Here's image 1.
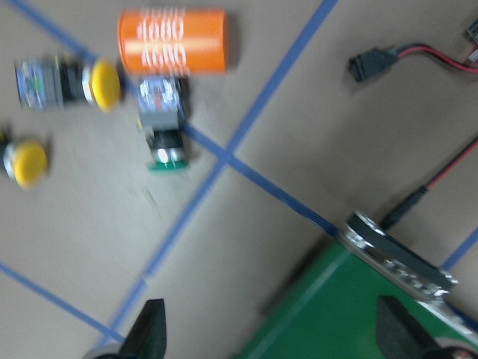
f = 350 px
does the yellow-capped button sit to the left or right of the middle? Left
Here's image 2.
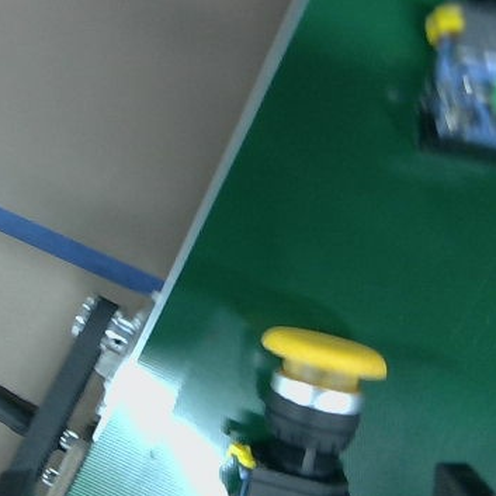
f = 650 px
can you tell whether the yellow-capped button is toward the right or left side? Right
